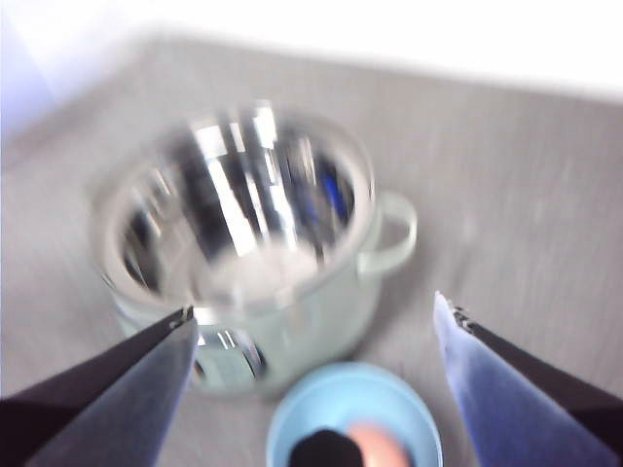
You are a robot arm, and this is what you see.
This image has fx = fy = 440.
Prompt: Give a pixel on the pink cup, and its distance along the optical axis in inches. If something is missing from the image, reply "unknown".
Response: unknown

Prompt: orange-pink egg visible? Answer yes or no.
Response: yes

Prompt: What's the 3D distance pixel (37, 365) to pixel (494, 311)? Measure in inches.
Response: 17.8 in

